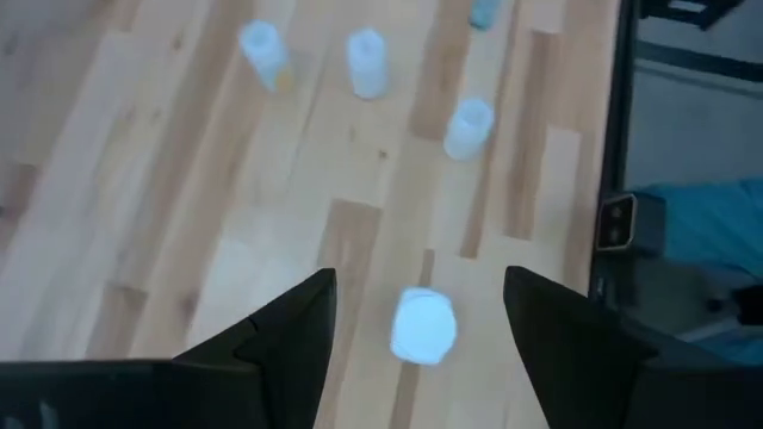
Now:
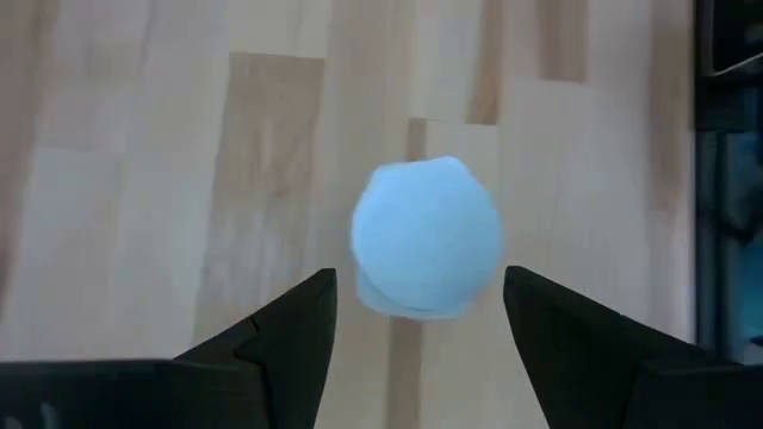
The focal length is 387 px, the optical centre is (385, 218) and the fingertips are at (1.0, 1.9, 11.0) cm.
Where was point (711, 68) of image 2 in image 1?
[597, 244]
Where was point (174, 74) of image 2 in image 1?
[300, 206]
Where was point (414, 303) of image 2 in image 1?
[417, 355]
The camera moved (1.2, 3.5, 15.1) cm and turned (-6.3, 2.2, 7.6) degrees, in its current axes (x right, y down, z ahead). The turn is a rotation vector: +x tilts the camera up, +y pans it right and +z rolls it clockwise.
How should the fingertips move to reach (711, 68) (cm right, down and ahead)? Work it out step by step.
Match in image 1: (597, 244)
Lens distortion: small
With the camera's turn undone = (597, 244) rotated by (6.3, -2.2, -7.6) degrees = (577, 175)
Disparity in x = 577 - 711 = -134 px
Pixels from centre = 577 - 385 = 192 px
Depth = (focal length × move right - pixels from centre × move ahead) / disparity = (387 × 1.2 - 192 × 15.1) / (-134) = (464.4 - 2899.2) / (-134) = -2434.8 / (-134) = 18.2 cm
Right of the camera ≈ 15.5 cm
Down from the camera ≈ -7.2 cm
From the fingertips = (right, down, depth) - fingertips = (15.5, -7.2, 18.2) - (1.0, 1.9, 11.0) = (14.5, -9.1, 7.2) cm
If I closed now, would that point be between the fingertips? no
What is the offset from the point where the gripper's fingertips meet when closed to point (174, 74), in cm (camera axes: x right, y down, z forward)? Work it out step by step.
Match in image 1: (300, 206)
Lens distortion: small
With the camera's turn undone = (300, 206) rotated by (6.3, -2.2, -7.6) degrees = (280, 176)
Disparity in x = 280 - 174 = 106 px
Pixels from centre = 280 - 385 = -105 px
Depth = (focal length × move right - pixels from centre × move ahead) / disparity = (387 × 1.2 - (-105) × 15.1) / 106 = (464.4 - (-1585.5)) / 106 = 2049.9 / 106 = 19.3 cm
Right of the camera = (x - centre x) × depth / focal length = (174 - 385) × 19.3 / 387 = -10.5 cm
Down from the camera = (y - centre y) × depth / focal length = (74 - 218) × 19.3 / 387 = -7.2 cm
From the fingertips = (right, down, depth) - fingertips = (-10.5, -7.2, 19.3) - (1.0, 1.9, 11.0) = (-11.5, -9.1, 8.3) cm
If I closed now, would that point be between the fingertips? no
